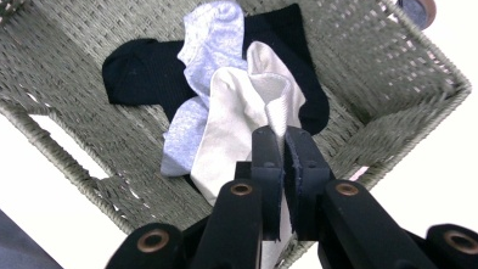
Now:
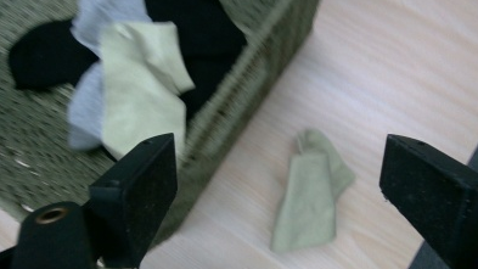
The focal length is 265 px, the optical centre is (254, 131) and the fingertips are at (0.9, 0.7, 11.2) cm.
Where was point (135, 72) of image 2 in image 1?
[235, 124]
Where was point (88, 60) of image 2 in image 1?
[184, 92]
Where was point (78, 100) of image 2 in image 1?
[175, 134]
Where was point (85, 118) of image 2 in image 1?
[179, 151]
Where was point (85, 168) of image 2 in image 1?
[172, 194]
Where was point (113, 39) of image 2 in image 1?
[221, 90]
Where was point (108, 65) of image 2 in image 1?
[214, 115]
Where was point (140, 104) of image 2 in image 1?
[231, 150]
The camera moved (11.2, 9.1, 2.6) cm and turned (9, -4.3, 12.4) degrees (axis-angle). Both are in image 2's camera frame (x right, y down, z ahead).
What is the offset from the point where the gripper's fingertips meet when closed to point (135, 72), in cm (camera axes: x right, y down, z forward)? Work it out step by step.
In image 1: (235, 124)
Lens distortion: small
Corrected for the turn = (235, 124) rotated by (-9, 4.3, -12.4) degrees = (258, 168)
Disparity in x = 258 - 135 = 123 px
Pixels from centre = 258 - 254 = 4 px
Depth = (focal length × move right - pixels from centre × move ahead) / disparity = (265 × 11.2 - 4 × 2.6) / 123 = (2968 - 10.4) / 123 = 2957.6 / 123 = 24.0 cm
Right of the camera = (x - centre x) × depth / focal length = (135 - 254) × 24.0 / 265 = -10.8 cm
Down from the camera = (y - centre y) × depth / focal length = (72 - 131) × 24.0 / 265 = -5.3 cm
From the fingertips = (right, down, depth) - fingertips = (-10.8, -5.3, 24.0) - (0.9, 0.7, 11.2) = (-11.7, -6.0, 12.8) cm
Between the fingers? no
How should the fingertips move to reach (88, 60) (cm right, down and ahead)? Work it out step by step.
In image 1: (184, 92)
Lens distortion: small
Corrected for the turn = (184, 92) rotated by (-9, 4.3, -12.4) degrees = (203, 147)
Disparity in x = 203 - 88 = 115 px
Pixels from centre = 203 - 254 = -51 px
Depth = (focal length × move right - pixels from centre × move ahead) / disparity = (265 × 11.2 - (-51) × 2.6) / 115 = (2968 - (-132.6)) / 115 = 3100.6 / 115 = 27.0 cm
Right of the camera ≈ -17.1 cm
Down from the camera ≈ -7.3 cm
From the fingertips = (right, down, depth) - fingertips = (-17.1, -7.3, 27.0) - (0.9, 0.7, 11.2) = (-18.0, -8.0, 15.8) cm
Between the fingers? no
